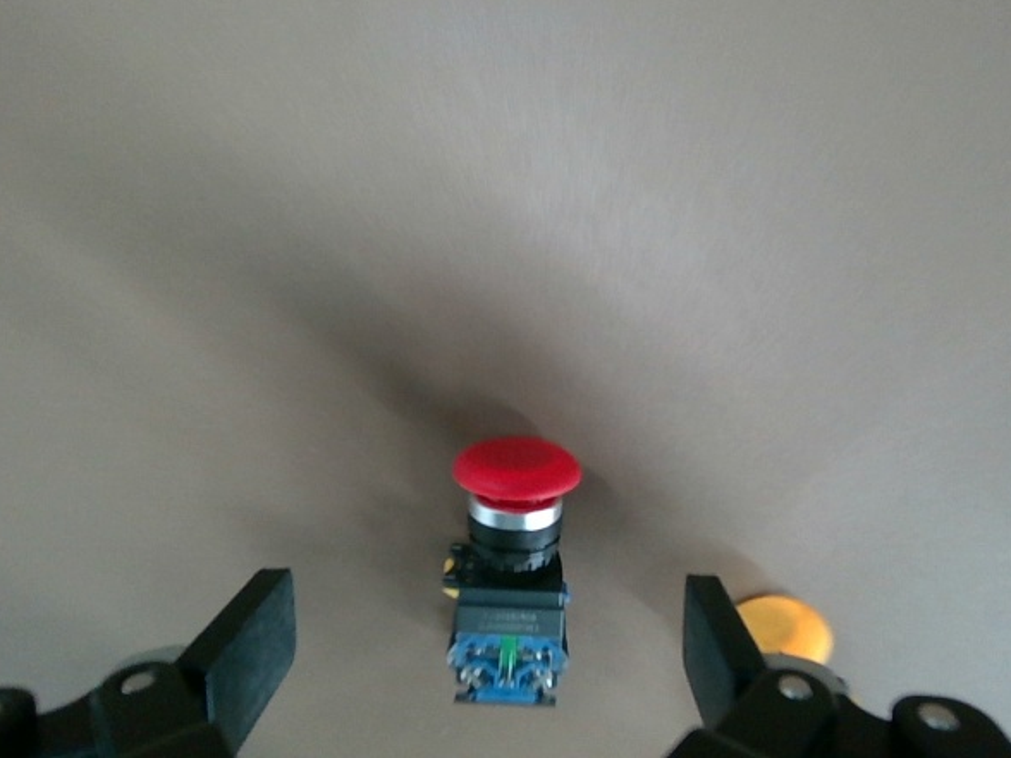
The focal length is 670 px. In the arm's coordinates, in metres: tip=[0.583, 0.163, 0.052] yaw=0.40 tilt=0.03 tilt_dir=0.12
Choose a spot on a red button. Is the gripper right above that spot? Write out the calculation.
Red button: pixel (513, 473)
Going straight down, the gripper lands at: (497, 545)
Gap right in the picture ≈ 0.004 m
Gap up in the picture ≈ 0.021 m
Picture right, in the arm's axes = (cos(yaw), sin(yaw)) = (cos(0.40), sin(0.40)) = (0.921, 0.389)
Picture up, in the arm's axes = (-sin(yaw), cos(yaw)) = (-0.389, 0.921)
Move = gap right × picture right + gap up × picture up = 0.004 × (0.921, 0.389) + 0.021 × (-0.389, 0.921) = (-0.004, 0.021) m
New position = tip + move = (0.583, 0.163) + (-0.004, 0.021) = (0.579, 0.184) m
Length of the move = √((-0.004)² + 0.021²) = 0.021 m
Lined up (within 0.02 m)? 0.021 ≥ 0.02, so no
